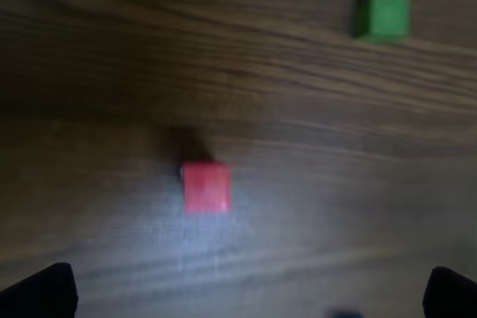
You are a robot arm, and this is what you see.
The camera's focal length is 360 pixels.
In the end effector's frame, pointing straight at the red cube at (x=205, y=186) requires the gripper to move down.
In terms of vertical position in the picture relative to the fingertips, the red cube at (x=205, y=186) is further up.
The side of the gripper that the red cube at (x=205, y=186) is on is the left.
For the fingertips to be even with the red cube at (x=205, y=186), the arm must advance 10.1 cm.
